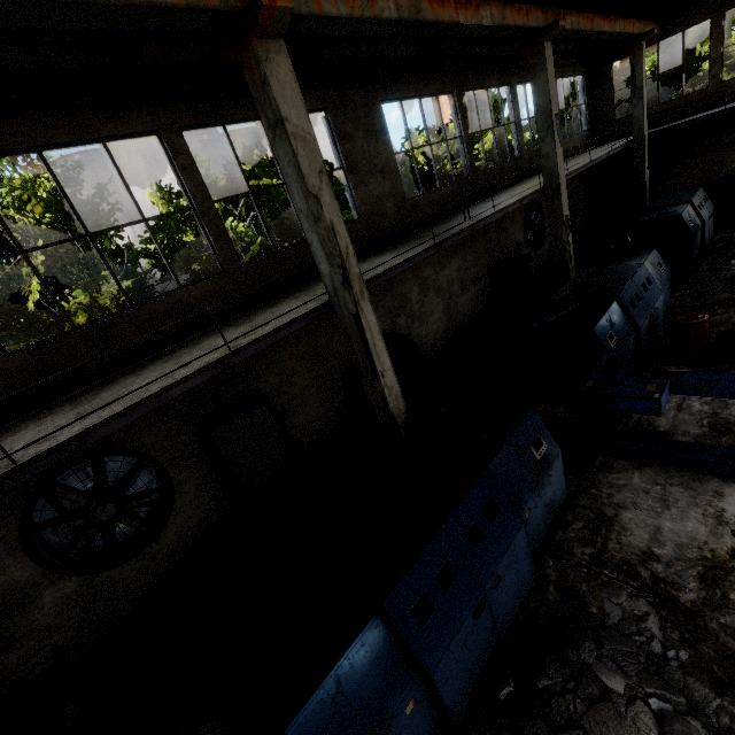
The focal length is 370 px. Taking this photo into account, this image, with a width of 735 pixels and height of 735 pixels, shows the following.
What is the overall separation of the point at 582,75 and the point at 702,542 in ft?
76.4

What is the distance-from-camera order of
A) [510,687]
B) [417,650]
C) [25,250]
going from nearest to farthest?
[417,650]
[510,687]
[25,250]

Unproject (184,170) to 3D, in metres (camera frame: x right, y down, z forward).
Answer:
(-3.44, -3.70, 6.90)

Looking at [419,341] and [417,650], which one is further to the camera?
[419,341]

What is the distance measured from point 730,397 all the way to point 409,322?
7650mm

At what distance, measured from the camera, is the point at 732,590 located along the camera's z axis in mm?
4293

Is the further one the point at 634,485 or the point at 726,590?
the point at 634,485

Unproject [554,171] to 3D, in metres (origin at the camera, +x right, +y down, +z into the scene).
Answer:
(5.54, -5.81, 10.91)

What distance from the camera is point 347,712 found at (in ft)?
10.6

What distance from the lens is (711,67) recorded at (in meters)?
16.4

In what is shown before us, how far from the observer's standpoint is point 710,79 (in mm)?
16625

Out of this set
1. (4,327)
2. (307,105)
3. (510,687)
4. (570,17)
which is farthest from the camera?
(4,327)

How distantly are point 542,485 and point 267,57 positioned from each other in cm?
688

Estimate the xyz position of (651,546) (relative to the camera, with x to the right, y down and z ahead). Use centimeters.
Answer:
(388, 244, 501)

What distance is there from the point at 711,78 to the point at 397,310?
19302mm

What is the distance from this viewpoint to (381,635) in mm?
3576

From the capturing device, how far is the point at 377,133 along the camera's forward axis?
32.7ft

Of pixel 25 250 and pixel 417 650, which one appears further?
pixel 25 250

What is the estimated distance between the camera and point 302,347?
8938 millimetres

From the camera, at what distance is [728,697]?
140 inches

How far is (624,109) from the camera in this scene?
21.0 meters

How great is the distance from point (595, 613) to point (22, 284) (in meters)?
14.4

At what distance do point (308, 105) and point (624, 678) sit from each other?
36.4ft
